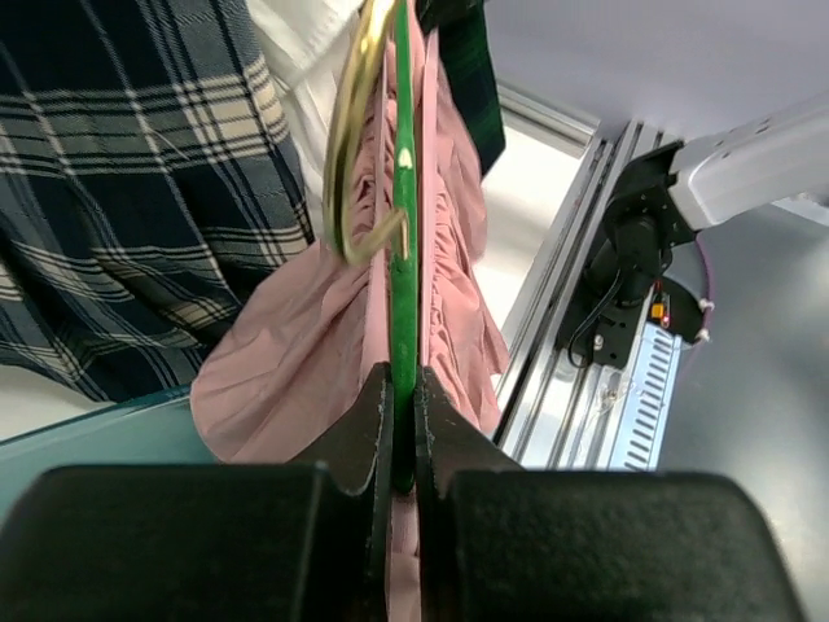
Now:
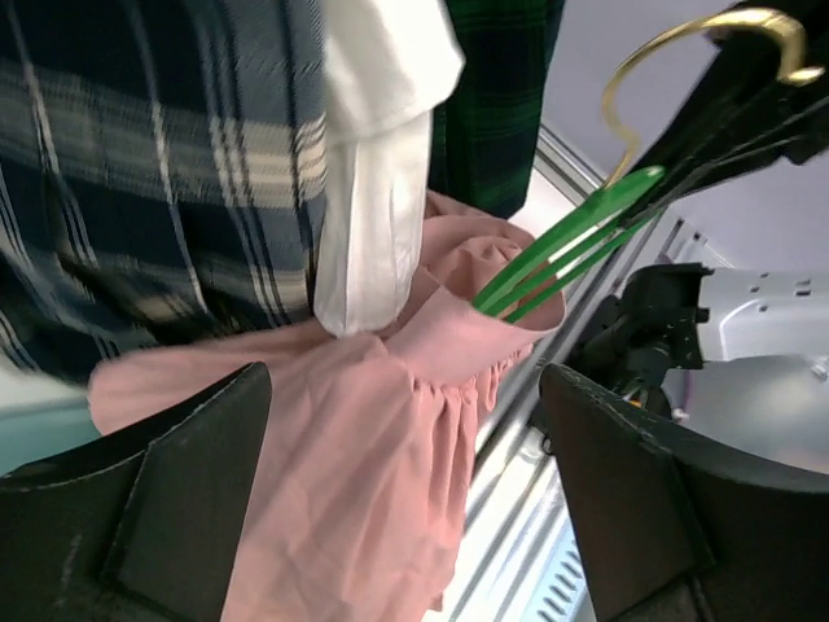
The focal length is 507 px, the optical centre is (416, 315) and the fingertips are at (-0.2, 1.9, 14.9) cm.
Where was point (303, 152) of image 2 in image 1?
[257, 93]
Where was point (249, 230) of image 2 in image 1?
[236, 184]
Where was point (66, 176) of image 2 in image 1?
[80, 176]
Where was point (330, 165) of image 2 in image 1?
[288, 114]
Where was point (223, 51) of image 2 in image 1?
[162, 12]
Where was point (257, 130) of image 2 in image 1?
[212, 82]
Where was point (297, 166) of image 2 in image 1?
[256, 108]
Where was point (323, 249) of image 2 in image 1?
[309, 203]
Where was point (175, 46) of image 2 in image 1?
[126, 21]
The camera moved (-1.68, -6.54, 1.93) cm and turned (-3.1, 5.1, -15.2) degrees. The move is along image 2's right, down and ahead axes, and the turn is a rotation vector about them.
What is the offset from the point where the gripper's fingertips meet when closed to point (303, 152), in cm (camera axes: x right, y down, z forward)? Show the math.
Match in image 1: (257, 93)
Lens distortion: small
With the camera's turn undone = (257, 93) rotated by (3.1, -5.1, 15.2) degrees = (273, 11)
Shift in y = 11 - 152 = -141 px
Pixels from centre = 11 - 315 = -304 px
Depth = (focal length * move down - pixels from centre * move ahead) / shift = (507 * (-6.54) - (-304) * 1.93) / (-141) = (-3315.78 - (-586.72)) / (-141) = -2729.06 / (-141) = 19.4 cm
Right of the camera = (x - centre x) * depth / focal length = (303 - 416) * 19.4 / 507 = -4.3 cm
Down from the camera = (y - centre y) * depth / focal length = (152 - 315) * 19.4 / 507 = -6.2 cm
Offset = (right, down, depth) - fingertips = (-4.3, -6.2, 19.4) - (-0.2, 1.9, 14.9) = (-4.1, -8.1, 4.5) cm
Between the fingers? no
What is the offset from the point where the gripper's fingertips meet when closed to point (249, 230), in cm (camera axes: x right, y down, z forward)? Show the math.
Match in image 1: (236, 184)
Lens distortion: small
With the camera's turn undone = (236, 184) rotated by (3.1, -5.1, 15.2) degrees = (227, 98)
Shift in y = 98 - 230 = -132 px
Pixels from centre = 98 - 315 = -217 px
Depth = (focal length * move down - pixels from centre * move ahead) / shift = (507 * (-6.54) - (-217) * 1.93) / (-132) = (-3315.78 - (-418.81)) / (-132) = -2896.97 / (-132) = 21.9 cm
Right of the camera = (x - centre x) * depth / focal length = (249 - 416) * 21.9 / 507 = -7.2 cm
Down from the camera = (y - centre y) * depth / focal length = (230 - 315) * 21.9 / 507 = -3.7 cm
Offset = (right, down, depth) - fingertips = (-7.2, -3.7, 21.9) - (-0.2, 1.9, 14.9) = (-7.0, -5.6, 7.0) cm
Between the fingers? no
